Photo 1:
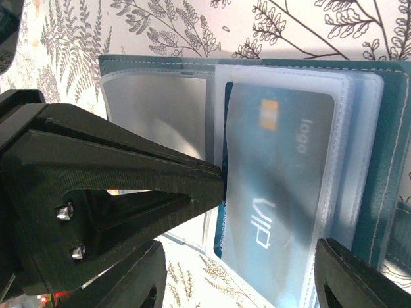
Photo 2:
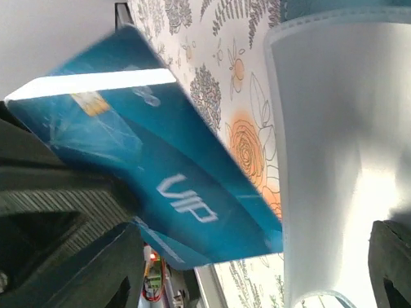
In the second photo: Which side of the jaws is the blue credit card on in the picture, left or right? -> Left
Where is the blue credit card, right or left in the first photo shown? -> Right
